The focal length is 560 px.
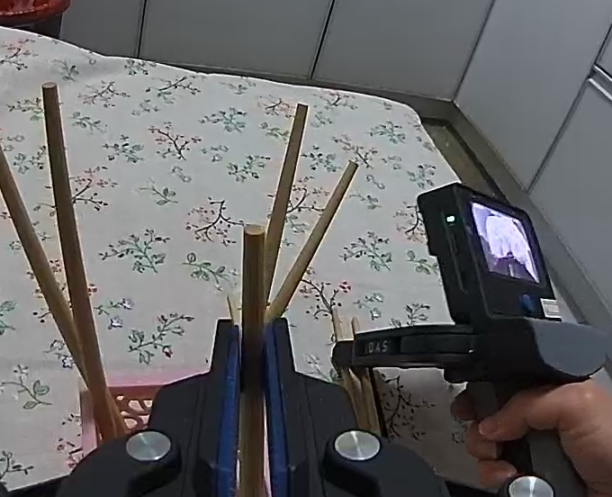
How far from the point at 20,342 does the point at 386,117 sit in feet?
1.697

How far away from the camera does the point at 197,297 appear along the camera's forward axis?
0.406 m

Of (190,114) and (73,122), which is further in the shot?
(190,114)

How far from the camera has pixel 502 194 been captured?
50.29 inches

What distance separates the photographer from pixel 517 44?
1.145 metres

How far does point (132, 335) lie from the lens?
36.4 centimetres

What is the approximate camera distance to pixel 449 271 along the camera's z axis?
284mm

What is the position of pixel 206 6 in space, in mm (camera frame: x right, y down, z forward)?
(-202, -503, 1068)

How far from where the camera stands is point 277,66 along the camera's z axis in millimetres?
1213

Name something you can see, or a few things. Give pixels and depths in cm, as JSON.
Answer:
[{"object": "pink basket", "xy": [129, 402], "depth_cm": 23.5}]

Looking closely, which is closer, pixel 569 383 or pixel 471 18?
pixel 569 383

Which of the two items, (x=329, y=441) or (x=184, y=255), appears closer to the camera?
(x=329, y=441)

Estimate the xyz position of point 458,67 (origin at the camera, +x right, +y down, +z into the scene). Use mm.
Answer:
(396, -453, 1325)

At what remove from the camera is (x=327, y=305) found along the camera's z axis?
0.438 m

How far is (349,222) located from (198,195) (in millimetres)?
142

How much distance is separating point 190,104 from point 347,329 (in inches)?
12.25

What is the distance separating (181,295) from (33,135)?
229 mm

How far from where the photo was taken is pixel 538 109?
1.094 m
